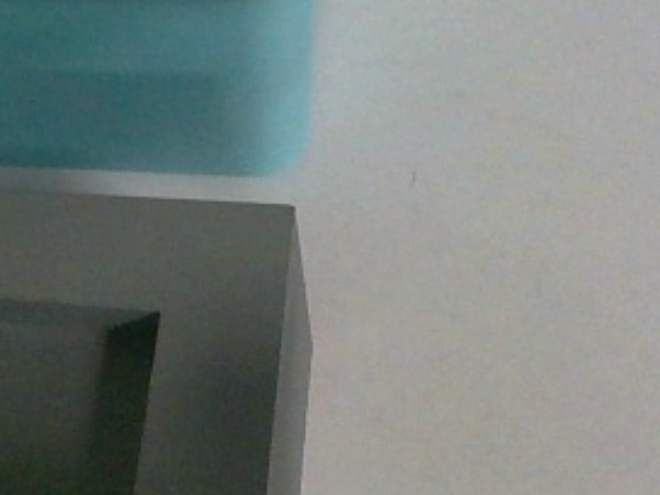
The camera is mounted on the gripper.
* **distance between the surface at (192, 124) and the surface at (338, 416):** 7.6 centimetres
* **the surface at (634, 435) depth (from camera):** 22.9 centimetres
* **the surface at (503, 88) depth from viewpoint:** 26.1 centimetres
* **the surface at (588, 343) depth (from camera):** 23.6 centimetres
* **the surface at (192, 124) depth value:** 21.5 centimetres
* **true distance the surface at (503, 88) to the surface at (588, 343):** 7.0 centimetres
